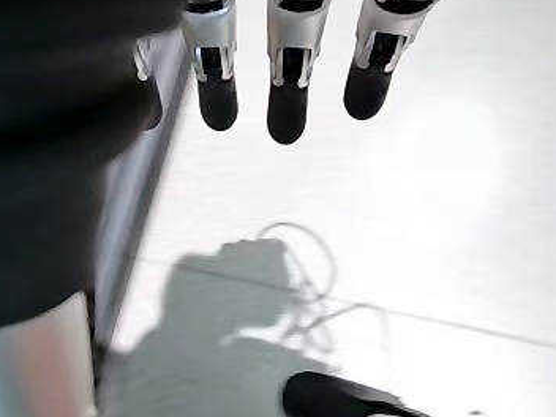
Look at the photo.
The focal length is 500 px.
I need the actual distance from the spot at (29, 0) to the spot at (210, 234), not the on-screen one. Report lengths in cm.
Around 60.7 centimeters.
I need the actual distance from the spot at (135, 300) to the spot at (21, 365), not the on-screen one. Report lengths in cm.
Around 55.5 centimeters.
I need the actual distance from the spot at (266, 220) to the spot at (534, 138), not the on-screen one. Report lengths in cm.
Around 36.8 centimeters.
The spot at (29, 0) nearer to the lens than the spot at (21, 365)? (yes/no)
Yes.
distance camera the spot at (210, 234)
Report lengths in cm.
Around 64.9 centimeters.
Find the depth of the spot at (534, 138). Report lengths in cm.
Around 71.4 centimeters.
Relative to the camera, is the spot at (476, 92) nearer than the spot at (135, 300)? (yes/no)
No.
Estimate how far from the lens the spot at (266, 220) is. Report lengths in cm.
Around 66.0 centimeters.
